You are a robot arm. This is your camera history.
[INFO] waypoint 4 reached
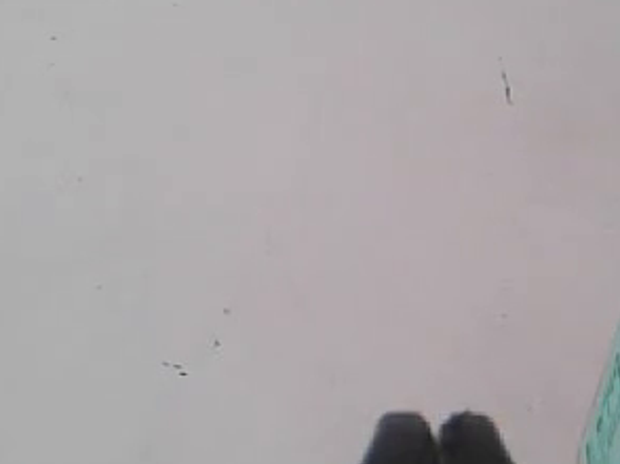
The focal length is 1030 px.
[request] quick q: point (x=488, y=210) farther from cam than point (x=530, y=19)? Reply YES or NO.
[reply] NO
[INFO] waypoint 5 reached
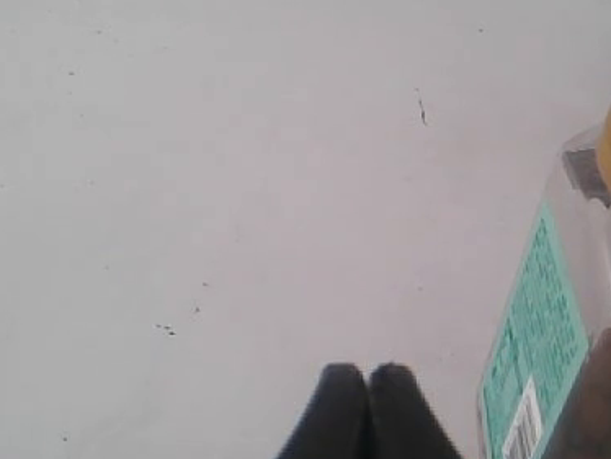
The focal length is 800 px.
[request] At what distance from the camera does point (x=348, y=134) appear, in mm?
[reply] About 454 mm
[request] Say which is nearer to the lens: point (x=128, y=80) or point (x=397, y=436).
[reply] Point (x=397, y=436)
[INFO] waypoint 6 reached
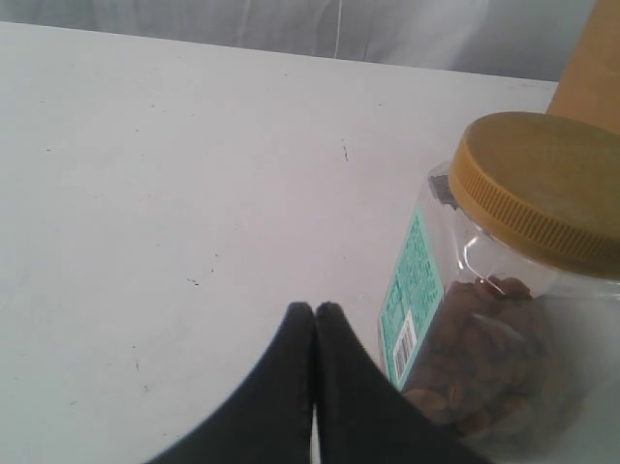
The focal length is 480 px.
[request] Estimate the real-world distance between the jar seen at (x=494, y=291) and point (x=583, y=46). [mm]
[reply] About 302 mm
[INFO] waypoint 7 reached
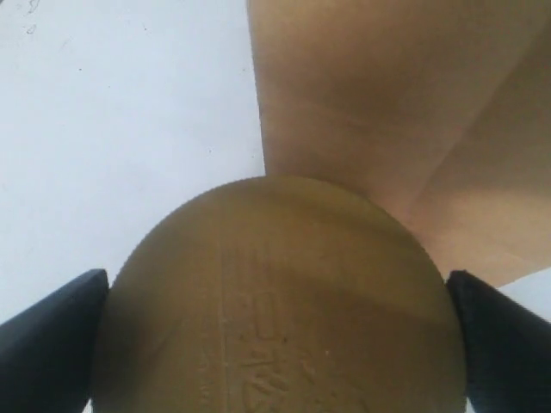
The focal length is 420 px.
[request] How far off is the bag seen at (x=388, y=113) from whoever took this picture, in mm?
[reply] About 128 mm
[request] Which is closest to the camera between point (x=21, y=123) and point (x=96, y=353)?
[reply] Point (x=96, y=353)
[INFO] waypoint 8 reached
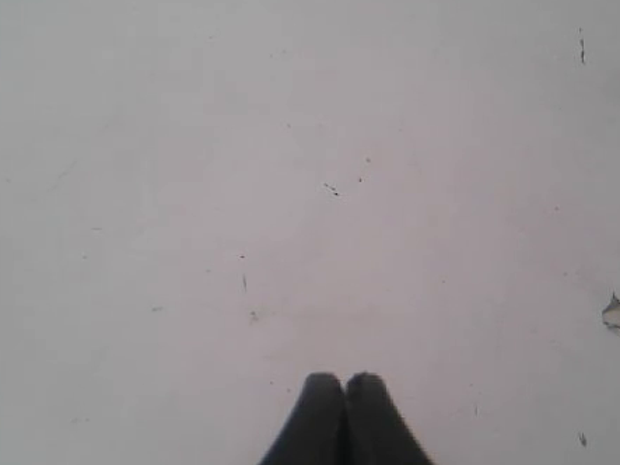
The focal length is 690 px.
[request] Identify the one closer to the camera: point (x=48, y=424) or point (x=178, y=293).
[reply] Point (x=48, y=424)
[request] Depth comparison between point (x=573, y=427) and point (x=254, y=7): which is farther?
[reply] Point (x=254, y=7)
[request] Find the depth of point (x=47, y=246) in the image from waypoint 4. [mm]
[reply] About 373 mm
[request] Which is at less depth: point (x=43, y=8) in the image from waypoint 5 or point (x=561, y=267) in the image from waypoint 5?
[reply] Point (x=561, y=267) in the image from waypoint 5
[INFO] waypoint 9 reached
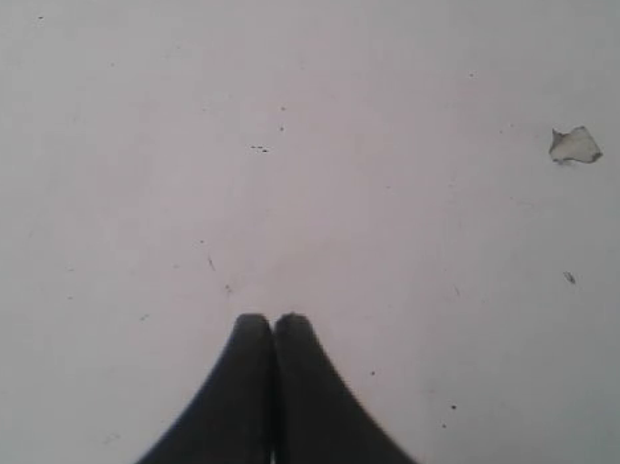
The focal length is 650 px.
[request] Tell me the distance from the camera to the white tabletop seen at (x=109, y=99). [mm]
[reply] About 361 mm
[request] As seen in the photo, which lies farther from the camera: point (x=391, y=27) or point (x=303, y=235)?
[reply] Point (x=391, y=27)
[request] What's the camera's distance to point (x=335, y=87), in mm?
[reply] About 343 mm
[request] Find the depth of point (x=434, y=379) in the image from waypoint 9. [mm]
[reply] About 240 mm
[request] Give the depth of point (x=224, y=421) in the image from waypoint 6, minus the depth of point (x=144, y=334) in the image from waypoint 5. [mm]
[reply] -259 mm
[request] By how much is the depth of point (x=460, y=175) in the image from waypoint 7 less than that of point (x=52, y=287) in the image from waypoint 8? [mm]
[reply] 114 mm
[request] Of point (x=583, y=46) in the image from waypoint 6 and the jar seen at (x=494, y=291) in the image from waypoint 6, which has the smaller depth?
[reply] The jar seen at (x=494, y=291) in the image from waypoint 6
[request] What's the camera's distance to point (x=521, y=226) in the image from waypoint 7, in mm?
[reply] About 170 mm
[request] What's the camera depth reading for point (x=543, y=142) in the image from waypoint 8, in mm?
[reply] About 376 mm
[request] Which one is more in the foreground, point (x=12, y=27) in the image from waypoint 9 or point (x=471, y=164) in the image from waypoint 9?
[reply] Point (x=471, y=164) in the image from waypoint 9
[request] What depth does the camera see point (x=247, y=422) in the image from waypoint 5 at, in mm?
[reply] About 299 mm
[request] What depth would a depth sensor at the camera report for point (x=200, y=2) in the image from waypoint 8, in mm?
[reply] About 407 mm
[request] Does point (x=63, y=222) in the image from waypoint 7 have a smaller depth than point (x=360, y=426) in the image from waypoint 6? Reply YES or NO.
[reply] NO
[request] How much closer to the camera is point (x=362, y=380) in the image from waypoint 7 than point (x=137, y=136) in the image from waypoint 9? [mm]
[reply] 253 mm
